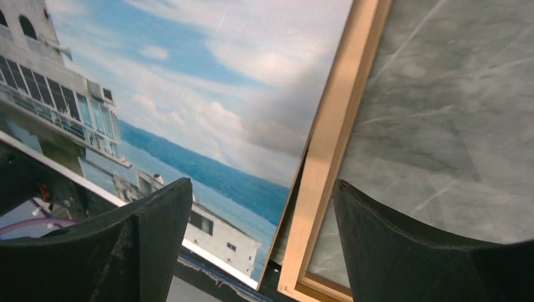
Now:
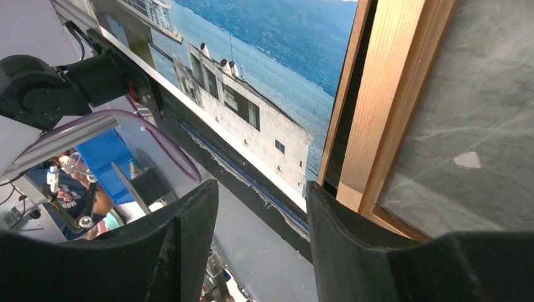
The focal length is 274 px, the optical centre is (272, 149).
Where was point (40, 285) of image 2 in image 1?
on the gripper
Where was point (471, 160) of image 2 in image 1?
hidden
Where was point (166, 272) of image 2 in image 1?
on the gripper
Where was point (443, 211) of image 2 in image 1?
hidden
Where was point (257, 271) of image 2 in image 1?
out of view
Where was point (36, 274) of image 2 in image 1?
on the gripper
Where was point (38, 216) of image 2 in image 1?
out of view
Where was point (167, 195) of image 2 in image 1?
hidden
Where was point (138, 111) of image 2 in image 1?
[45, 208]
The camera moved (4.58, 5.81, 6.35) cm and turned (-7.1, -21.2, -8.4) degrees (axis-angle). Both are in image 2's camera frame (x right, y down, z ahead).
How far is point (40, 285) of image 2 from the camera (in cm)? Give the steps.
In image 1: it moves with the camera, so can't triangulate
Depth ≈ 3.9 cm
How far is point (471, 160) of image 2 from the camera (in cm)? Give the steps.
In image 1: hidden, so can't triangulate
Depth ≈ 11.5 cm
